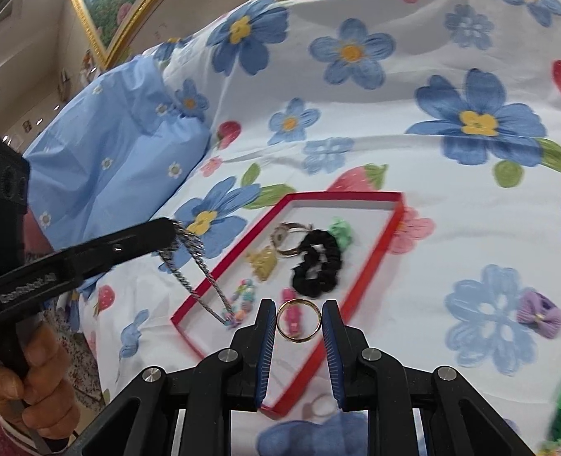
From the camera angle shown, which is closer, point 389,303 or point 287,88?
point 389,303

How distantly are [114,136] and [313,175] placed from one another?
2.479 feet

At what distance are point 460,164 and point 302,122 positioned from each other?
0.38 metres

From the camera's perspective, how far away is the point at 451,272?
0.21 metres

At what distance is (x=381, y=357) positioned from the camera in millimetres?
71

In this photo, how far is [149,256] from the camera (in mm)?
531

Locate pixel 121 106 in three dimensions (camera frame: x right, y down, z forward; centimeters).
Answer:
(-60.7, -46.6, 75.1)

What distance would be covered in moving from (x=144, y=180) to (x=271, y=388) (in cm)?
69.1

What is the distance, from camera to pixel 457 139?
0.33 meters

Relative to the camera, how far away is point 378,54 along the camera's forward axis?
0.41 meters

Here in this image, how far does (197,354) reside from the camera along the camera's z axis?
10.02 inches

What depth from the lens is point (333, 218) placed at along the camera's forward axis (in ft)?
1.19

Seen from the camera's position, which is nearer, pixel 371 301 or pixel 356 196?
pixel 371 301

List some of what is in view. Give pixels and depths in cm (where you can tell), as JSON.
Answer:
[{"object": "gold ring", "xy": [298, 320]}, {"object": "red tray", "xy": [378, 255], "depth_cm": 25.7}]

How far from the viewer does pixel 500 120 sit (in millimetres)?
306

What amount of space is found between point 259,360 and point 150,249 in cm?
9.5

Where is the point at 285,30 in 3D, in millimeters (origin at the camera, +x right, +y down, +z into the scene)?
(3, -459, 462)

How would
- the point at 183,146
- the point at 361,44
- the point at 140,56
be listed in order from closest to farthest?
the point at 361,44 < the point at 183,146 < the point at 140,56
